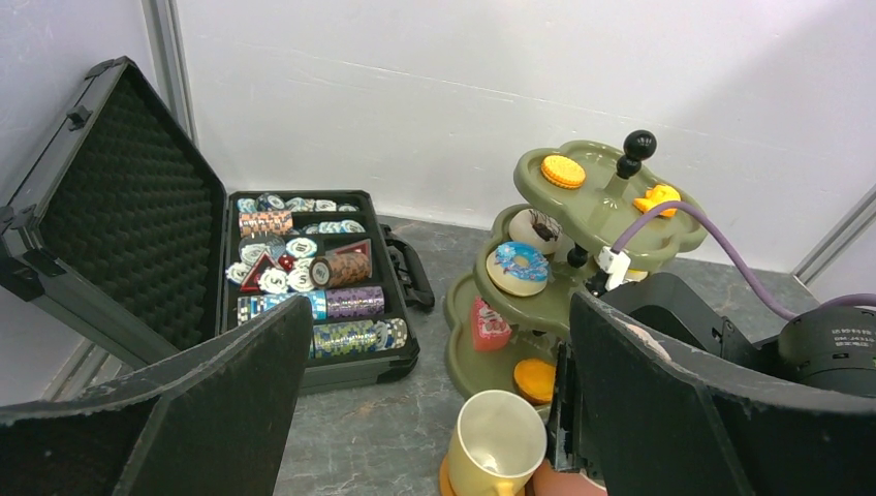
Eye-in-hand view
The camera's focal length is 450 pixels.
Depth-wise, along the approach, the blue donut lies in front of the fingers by 20.5 cm.
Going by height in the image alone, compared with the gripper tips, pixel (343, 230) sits higher.
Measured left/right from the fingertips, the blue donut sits 9.9 cm to the right.
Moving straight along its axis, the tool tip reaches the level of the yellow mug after 5.8 cm.
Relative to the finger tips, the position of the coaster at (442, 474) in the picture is lower.
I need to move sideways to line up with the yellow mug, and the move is 5.8 cm to the right.
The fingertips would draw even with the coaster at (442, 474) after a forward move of 2.9 cm.
